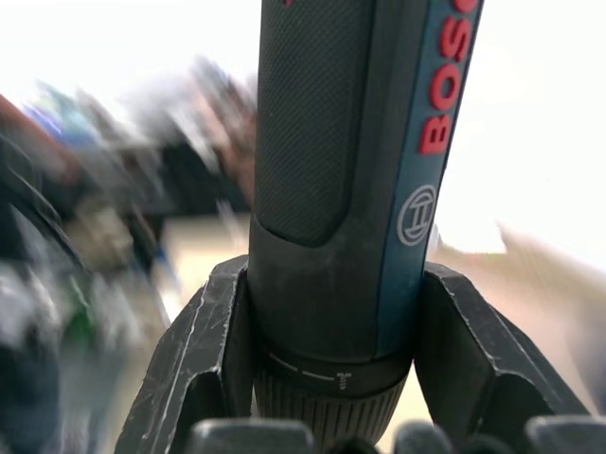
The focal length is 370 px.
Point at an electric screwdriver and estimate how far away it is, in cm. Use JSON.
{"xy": [363, 76], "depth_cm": 5.3}
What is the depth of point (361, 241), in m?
0.060
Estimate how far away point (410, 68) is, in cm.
5.3
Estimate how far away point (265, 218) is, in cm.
6.7
